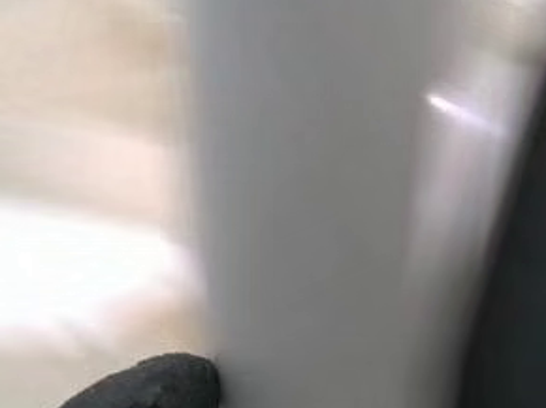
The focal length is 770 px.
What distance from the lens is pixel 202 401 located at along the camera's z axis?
8.7cm

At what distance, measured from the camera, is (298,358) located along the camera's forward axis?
91 millimetres

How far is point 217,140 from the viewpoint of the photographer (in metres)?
0.086

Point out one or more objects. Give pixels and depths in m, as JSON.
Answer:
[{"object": "leg", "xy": [307, 183], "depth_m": 0.083}]

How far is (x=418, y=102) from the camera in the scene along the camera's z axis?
0.085m

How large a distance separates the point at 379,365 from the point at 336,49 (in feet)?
0.134

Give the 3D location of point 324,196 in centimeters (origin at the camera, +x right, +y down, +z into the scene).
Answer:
(0.6, -0.1, 8.3)

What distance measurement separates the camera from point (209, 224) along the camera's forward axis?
9.2 centimetres

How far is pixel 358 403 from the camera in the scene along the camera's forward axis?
9.6cm

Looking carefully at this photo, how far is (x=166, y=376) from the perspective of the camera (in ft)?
0.284

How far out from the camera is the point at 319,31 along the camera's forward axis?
0.077 m

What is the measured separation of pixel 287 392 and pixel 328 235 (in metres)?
0.022

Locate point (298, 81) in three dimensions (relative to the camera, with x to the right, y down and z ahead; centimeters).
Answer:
(0.3, -1.2, 7.9)
